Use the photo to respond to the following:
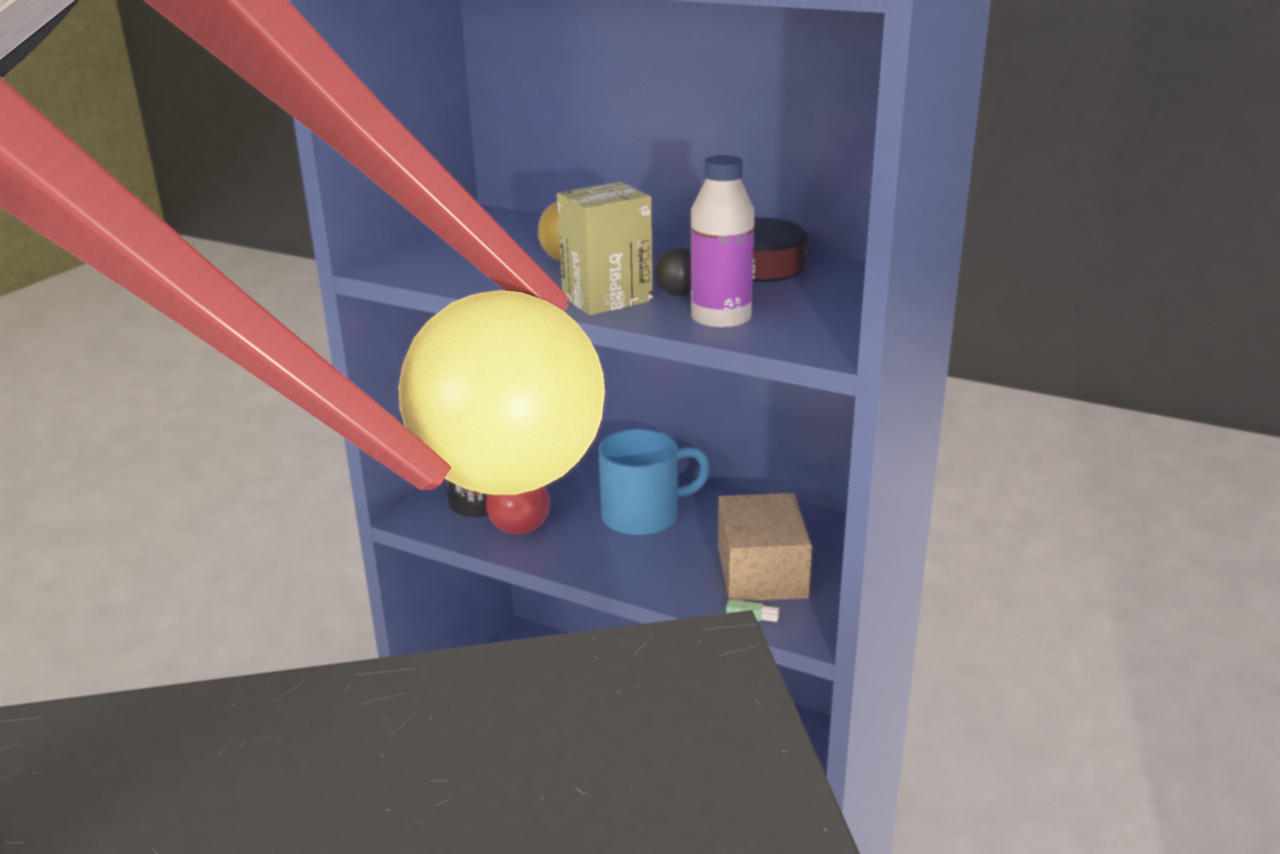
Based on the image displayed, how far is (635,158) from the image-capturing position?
3.825ft

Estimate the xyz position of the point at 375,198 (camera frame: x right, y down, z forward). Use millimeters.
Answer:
(-254, -219, 1125)

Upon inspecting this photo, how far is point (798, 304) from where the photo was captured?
101.0 cm

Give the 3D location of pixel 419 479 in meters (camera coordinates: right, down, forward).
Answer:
(-0.043, 0.010, 0.231)

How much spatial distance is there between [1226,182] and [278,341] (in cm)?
252.4

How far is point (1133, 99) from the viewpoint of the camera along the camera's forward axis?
7.788 feet

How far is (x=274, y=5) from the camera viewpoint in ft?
0.756

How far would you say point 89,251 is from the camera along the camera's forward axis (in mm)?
212

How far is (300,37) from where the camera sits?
0.764 feet

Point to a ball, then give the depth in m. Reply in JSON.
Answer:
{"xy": [503, 391], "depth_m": 0.226}

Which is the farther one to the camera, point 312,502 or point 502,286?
point 312,502

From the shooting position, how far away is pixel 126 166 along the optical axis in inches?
145.60

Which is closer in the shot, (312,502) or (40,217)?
(40,217)

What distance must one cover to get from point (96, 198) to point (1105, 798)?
67.13 inches

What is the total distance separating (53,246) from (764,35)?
3.109 metres

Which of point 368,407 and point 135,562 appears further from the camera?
point 135,562

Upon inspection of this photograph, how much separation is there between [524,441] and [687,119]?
943 mm

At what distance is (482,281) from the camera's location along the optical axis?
3.520ft
